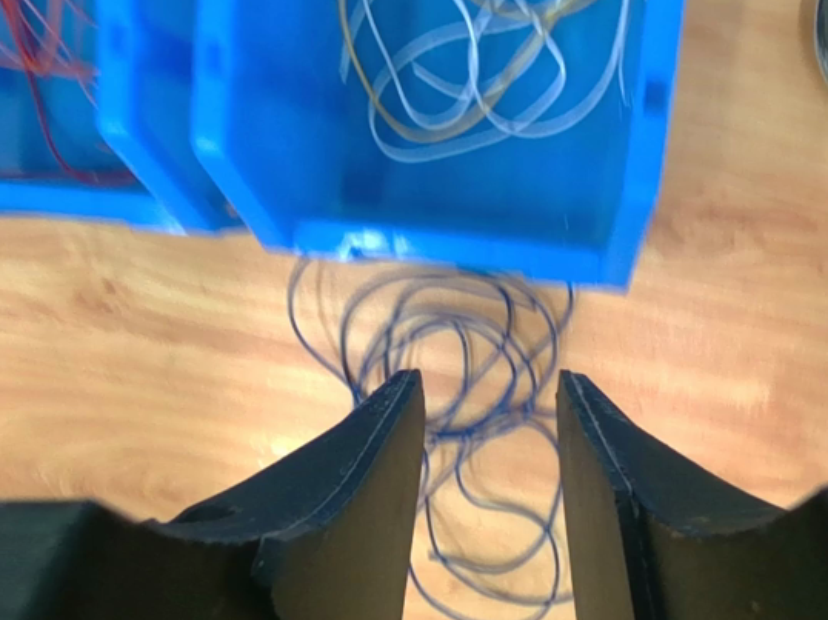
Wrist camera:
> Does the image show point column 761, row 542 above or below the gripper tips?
below
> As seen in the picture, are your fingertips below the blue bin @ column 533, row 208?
yes
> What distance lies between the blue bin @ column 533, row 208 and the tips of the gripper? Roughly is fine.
7 inches
